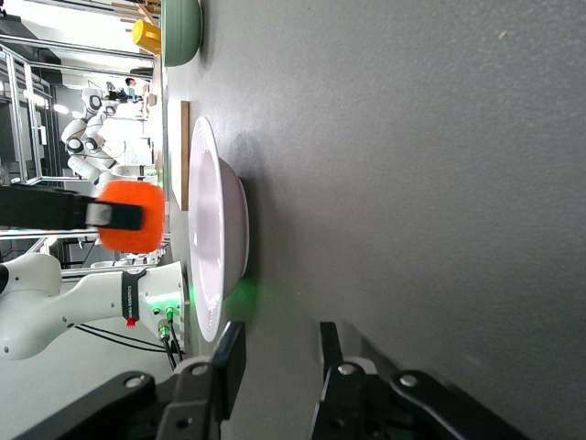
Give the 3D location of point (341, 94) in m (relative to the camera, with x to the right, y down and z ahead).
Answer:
(0.022, -0.059, 0.165)

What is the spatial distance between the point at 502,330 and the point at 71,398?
99.0 cm

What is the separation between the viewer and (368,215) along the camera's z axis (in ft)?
0.486

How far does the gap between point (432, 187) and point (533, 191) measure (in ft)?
0.108

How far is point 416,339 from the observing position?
0.405 feet

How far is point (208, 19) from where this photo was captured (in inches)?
19.74

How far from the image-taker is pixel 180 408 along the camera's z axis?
0.091 m

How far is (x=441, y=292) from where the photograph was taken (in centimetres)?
11.2

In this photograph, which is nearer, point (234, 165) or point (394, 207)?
point (394, 207)

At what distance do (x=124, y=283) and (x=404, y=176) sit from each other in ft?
2.825

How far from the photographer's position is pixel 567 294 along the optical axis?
7.8 cm

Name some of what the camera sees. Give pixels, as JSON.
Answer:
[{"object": "orange", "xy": [152, 217]}, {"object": "plate", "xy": [216, 230]}]

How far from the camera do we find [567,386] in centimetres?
7.9

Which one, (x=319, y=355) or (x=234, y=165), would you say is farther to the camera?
(x=234, y=165)

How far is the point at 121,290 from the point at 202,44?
23.09 inches

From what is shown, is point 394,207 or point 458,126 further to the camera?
point 394,207

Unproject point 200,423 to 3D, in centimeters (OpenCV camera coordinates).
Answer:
(-2.3, 4.9, 8.5)

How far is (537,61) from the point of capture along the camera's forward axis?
0.273ft
